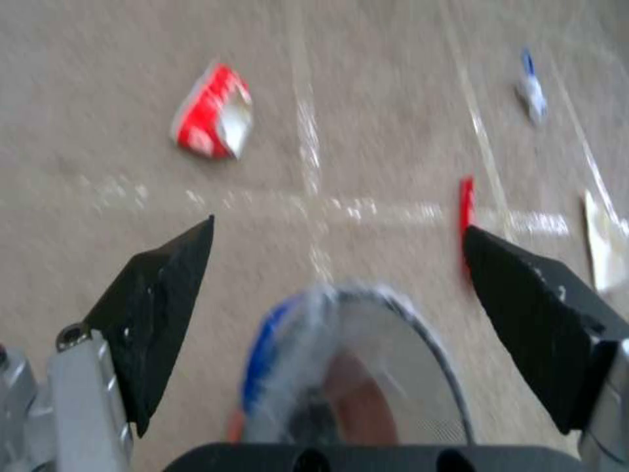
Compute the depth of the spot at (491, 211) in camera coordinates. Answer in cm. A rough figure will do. 87
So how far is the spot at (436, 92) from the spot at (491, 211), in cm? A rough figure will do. 31
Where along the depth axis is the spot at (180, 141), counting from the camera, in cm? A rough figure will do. 61
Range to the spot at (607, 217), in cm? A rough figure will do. 108
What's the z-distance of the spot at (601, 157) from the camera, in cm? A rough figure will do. 120
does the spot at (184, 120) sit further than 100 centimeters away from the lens No.
